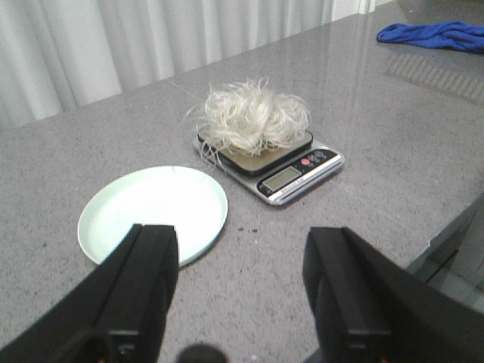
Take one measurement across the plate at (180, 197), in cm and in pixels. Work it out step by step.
Actual size: about 18.1 cm
Opposite edges: (82, 213), (225, 217)
Apparent size = sqrt((225 - 82)^2 + (217 - 213)^2) = 143 px
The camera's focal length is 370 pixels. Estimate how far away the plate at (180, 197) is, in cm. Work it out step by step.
Depth = focal length * actual size / apparent size = 370 * 18.1 / 143 = 46.8 cm
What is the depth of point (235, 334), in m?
0.355
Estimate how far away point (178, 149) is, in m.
0.607
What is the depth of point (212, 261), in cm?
42.3
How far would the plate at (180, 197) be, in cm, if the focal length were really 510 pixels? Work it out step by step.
Depth = focal length * actual size / apparent size = 510 * 18.1 / 143 = 64.6 cm
